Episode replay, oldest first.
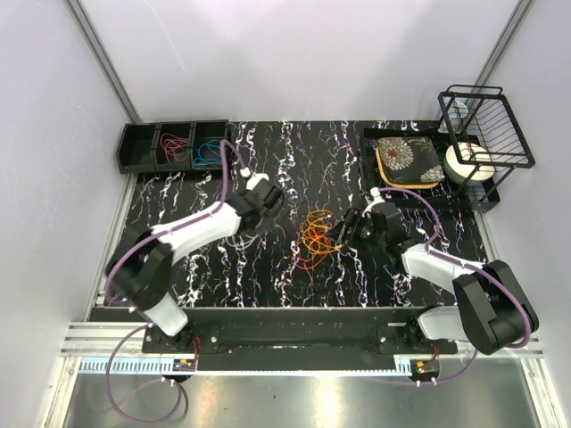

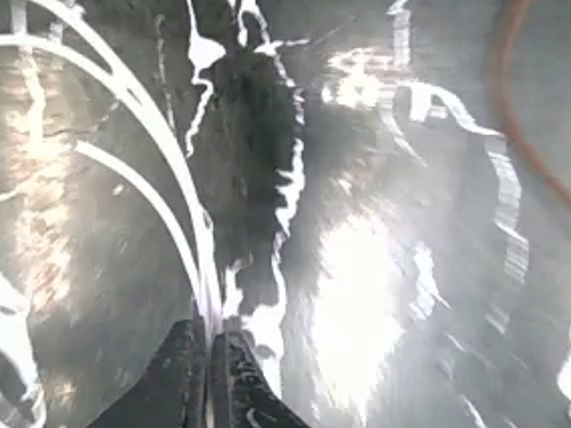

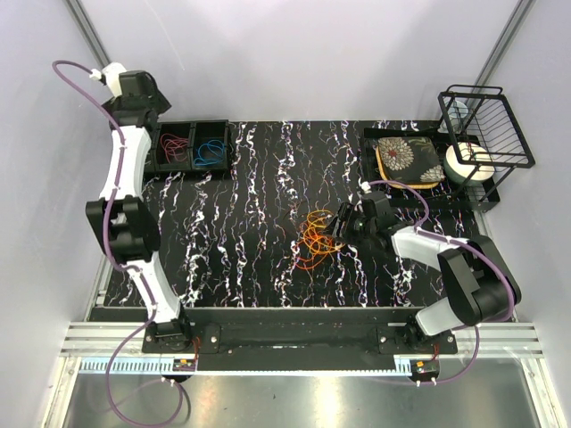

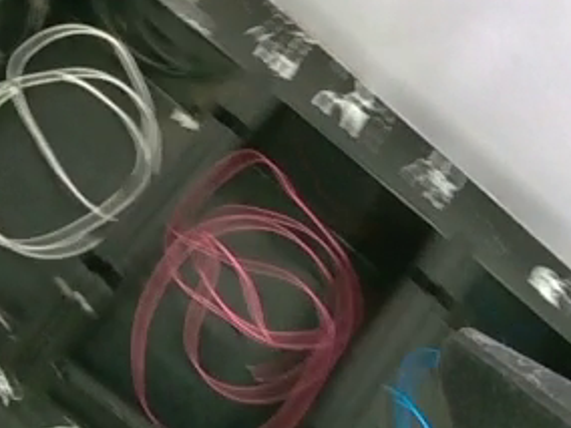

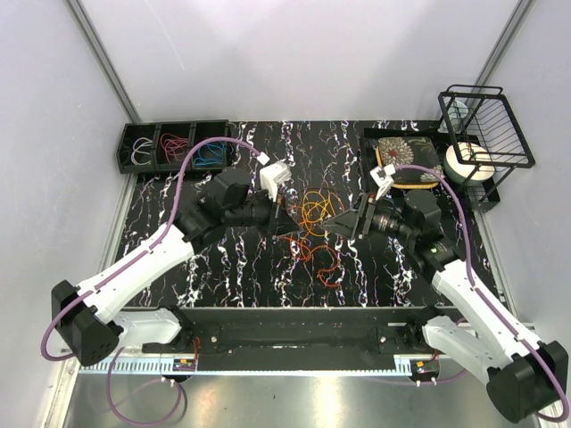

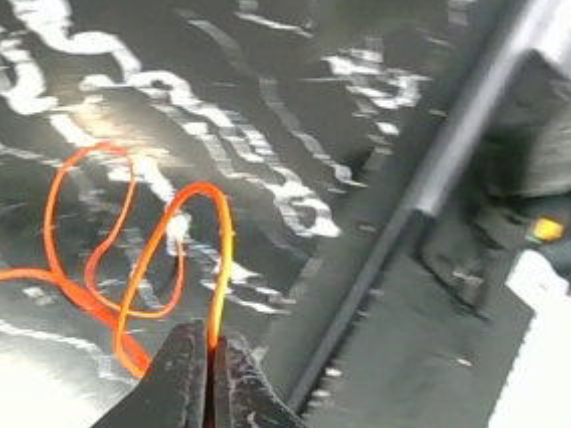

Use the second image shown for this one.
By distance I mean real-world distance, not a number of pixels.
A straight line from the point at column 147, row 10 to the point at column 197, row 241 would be 5.7cm long.
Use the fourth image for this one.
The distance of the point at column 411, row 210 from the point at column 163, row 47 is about 14.6cm.
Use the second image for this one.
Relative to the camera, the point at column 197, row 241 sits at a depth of 19.5cm.
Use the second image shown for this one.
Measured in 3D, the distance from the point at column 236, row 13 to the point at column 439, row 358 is 10.2cm.
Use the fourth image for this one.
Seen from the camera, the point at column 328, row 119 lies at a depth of 36.9cm.
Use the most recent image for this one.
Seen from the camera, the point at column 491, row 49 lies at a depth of 57.0cm.
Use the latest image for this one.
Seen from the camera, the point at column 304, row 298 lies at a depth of 44.7cm.
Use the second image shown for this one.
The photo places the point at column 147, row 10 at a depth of 18.0cm.
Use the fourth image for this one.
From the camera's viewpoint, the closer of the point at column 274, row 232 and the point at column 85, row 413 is the point at column 85, row 413.
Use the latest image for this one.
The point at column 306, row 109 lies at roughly 47.2cm from the camera.
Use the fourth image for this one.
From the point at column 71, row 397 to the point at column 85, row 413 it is 1.0cm.
